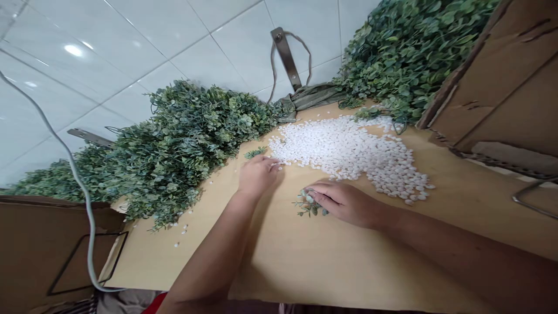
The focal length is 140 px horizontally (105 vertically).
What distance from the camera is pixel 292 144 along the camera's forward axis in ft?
1.263

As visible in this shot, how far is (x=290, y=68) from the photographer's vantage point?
41.8 cm

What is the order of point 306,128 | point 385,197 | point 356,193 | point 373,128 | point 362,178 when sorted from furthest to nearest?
point 306,128 > point 373,128 > point 362,178 > point 385,197 > point 356,193

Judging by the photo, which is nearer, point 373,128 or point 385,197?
point 385,197

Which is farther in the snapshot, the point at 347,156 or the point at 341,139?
the point at 341,139

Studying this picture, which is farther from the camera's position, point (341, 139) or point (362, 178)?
point (341, 139)

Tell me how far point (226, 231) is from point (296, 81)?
0.569 meters

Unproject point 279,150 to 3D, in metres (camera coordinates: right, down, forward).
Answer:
(0.014, -0.025, 0.390)

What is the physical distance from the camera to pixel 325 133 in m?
0.355

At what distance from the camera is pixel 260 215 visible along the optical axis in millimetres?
298

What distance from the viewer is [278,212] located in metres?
0.272

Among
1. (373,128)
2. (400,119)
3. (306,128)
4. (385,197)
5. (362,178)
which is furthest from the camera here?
(306,128)

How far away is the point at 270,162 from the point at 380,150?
0.729 feet

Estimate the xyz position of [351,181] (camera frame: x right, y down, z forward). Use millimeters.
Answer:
(146, 60, 260)

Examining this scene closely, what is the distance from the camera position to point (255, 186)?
25.1cm

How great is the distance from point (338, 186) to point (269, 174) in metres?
0.128

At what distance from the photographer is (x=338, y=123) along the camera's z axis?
0.365 metres

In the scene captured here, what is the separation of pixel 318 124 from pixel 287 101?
16.7cm

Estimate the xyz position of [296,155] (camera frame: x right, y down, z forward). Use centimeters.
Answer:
(5.8, -0.9, 35.2)

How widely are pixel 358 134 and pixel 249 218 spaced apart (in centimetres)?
33.2

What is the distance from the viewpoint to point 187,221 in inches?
15.60

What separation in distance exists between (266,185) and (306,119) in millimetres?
322

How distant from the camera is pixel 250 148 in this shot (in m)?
0.470
